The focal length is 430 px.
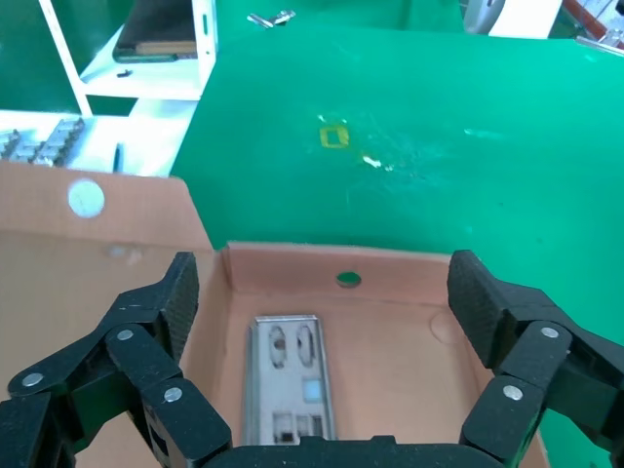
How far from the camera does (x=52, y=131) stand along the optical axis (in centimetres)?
63.2

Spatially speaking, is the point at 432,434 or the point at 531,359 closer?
the point at 531,359

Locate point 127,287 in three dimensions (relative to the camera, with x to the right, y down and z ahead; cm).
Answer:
(-11.0, 3.2, 24.6)

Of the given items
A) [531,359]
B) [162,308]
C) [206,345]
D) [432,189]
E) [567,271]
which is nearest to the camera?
[531,359]

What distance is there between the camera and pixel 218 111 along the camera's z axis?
0.483 meters

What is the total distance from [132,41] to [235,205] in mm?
1403

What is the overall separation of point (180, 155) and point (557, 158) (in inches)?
15.55

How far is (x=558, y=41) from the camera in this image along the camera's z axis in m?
0.663

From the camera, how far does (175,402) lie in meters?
0.083

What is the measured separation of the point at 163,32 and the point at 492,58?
4.312 ft

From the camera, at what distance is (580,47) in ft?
2.144

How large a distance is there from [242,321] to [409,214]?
0.601 feet

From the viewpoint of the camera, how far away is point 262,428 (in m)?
0.248

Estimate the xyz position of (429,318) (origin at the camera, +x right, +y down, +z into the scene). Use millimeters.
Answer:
(85, 62, 313)

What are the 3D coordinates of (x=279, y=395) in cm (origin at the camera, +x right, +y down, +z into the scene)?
(-2.1, 10.0, 26.1)

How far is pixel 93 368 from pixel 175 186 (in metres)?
0.183

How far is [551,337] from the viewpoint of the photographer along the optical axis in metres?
0.107

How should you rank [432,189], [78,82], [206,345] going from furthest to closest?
[78,82], [432,189], [206,345]

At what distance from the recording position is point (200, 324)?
0.793 feet

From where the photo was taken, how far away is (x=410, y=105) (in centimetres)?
51.3

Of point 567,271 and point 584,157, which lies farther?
point 584,157

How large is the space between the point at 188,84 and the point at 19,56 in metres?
0.769

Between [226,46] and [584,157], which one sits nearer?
[584,157]
